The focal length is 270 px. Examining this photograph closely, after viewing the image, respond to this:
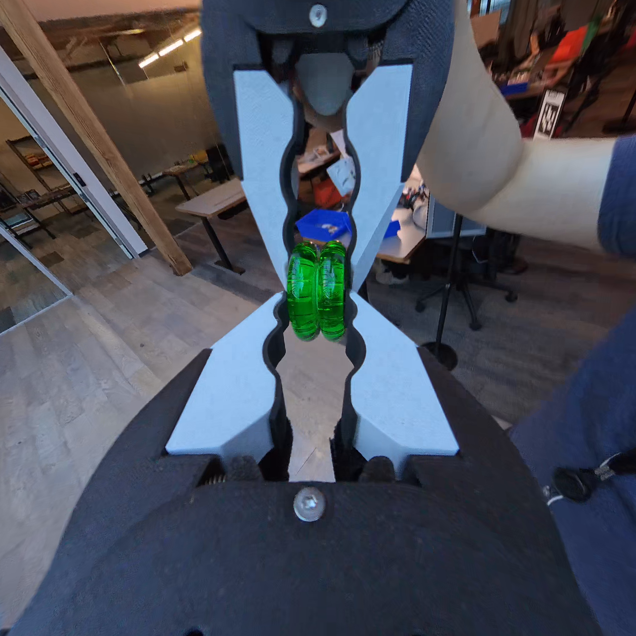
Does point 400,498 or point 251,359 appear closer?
point 400,498

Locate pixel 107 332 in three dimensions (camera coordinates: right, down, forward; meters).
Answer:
(-2.171, 0.152, 2.752)

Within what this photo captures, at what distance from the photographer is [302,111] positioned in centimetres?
12.2

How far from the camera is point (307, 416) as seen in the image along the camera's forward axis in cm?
160.2

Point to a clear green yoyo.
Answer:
(319,291)

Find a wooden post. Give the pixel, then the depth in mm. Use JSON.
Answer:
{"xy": [103, 148], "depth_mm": 2387}

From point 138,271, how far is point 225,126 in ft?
14.354

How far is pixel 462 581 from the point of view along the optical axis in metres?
0.041

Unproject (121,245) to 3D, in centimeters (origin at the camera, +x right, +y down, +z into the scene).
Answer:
(-290.6, -106.7, 395.0)

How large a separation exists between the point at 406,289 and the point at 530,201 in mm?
2032

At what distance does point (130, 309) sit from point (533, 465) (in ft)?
11.694

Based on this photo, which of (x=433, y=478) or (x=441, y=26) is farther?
(x=441, y=26)

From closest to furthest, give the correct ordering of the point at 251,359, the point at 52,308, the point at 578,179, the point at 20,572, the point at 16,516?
the point at 251,359 < the point at 578,179 < the point at 20,572 < the point at 16,516 < the point at 52,308

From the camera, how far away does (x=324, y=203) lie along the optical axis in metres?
3.716

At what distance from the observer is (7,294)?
413.6 centimetres

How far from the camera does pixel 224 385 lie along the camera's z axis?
8.0 cm

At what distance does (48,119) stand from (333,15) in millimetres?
4628

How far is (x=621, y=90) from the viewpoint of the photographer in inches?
177.25

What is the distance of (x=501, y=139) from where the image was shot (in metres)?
0.244
